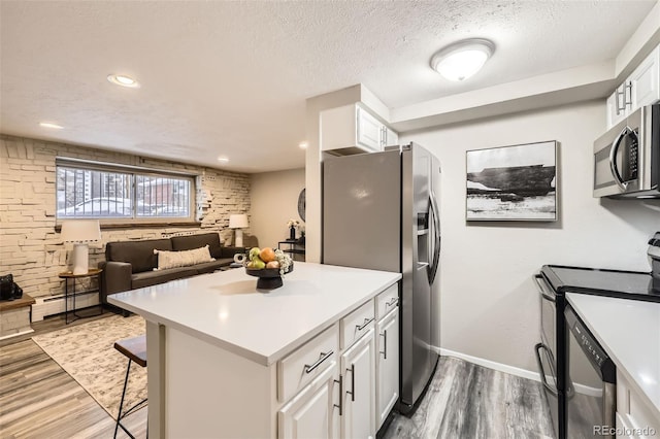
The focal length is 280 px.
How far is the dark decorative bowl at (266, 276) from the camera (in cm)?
156.2
